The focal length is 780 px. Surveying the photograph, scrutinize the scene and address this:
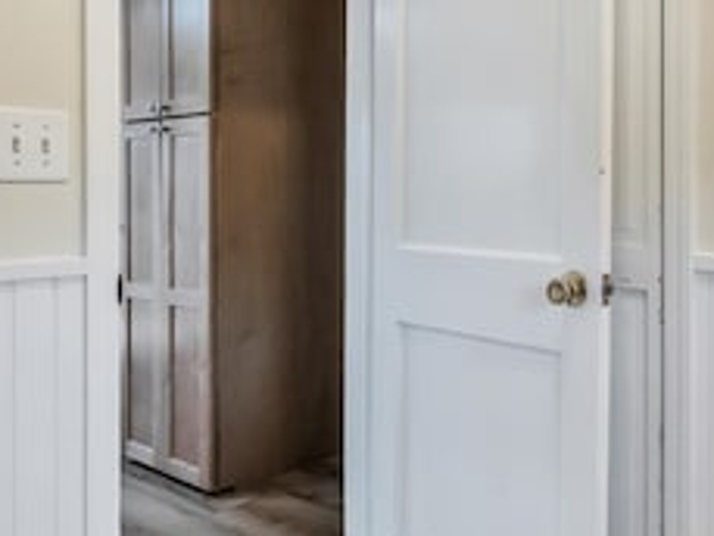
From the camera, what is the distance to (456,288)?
5.66ft

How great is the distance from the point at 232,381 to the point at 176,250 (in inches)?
20.5

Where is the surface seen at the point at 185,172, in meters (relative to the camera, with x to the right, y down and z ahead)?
(-0.59, -0.37, 2.92)

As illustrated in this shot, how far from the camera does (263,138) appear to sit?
2.94 metres

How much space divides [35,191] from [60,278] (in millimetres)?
158

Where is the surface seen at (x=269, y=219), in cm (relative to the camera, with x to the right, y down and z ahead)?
(-30, -20, 300)

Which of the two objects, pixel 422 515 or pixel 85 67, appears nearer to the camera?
pixel 85 67

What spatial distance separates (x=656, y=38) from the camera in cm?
149

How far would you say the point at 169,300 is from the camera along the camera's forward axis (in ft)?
9.91

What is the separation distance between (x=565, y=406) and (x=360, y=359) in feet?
2.33

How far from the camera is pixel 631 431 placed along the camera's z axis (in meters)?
1.62

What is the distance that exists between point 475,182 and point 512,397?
0.47 m

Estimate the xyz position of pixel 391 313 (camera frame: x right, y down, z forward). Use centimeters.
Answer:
(10, 10, 192)

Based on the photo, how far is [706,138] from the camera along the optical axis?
1432 mm

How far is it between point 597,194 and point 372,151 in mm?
724

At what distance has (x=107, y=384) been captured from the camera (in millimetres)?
1532

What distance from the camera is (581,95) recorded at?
140 cm

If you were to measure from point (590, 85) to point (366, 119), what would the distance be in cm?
73

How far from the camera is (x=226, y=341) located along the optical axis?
2.90 metres
